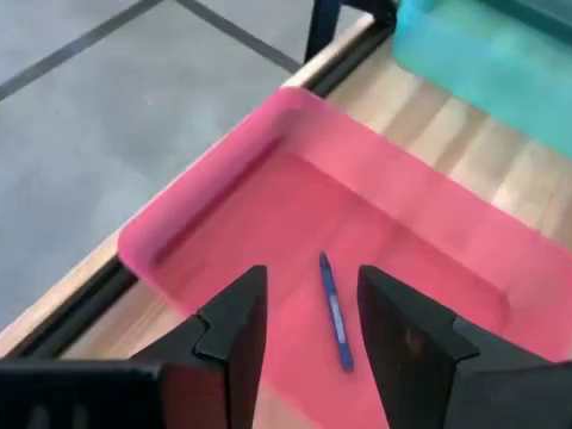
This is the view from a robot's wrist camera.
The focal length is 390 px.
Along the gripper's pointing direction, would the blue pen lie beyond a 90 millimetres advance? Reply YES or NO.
YES
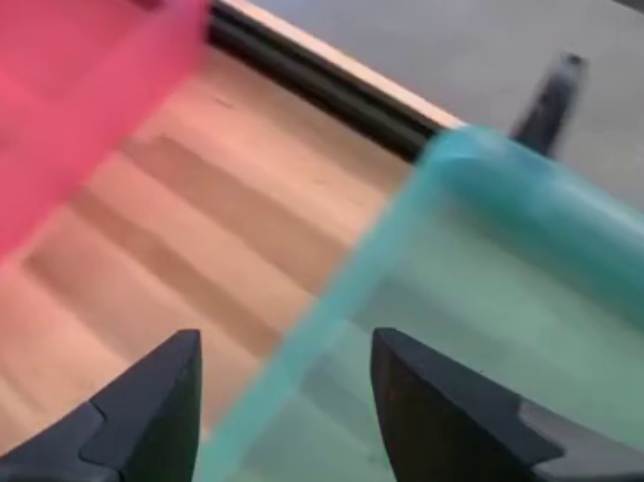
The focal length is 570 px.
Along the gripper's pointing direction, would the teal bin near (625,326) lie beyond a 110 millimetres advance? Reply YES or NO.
YES
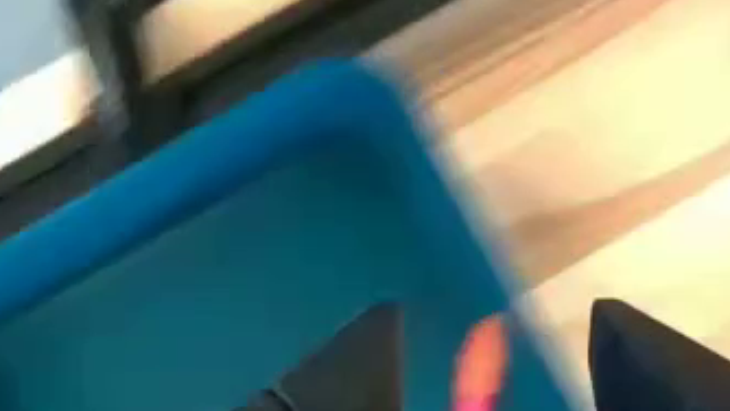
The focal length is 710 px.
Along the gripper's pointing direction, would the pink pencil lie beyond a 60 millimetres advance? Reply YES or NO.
YES
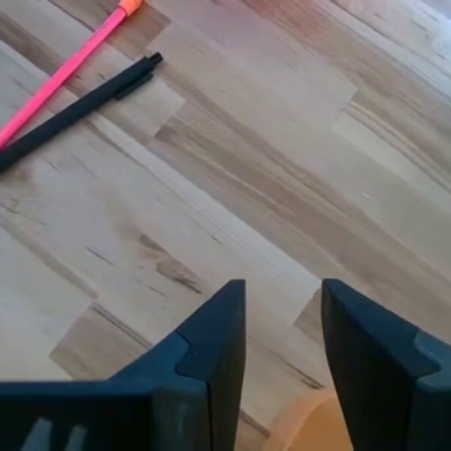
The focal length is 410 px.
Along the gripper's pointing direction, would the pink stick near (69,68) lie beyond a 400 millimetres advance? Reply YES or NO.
NO
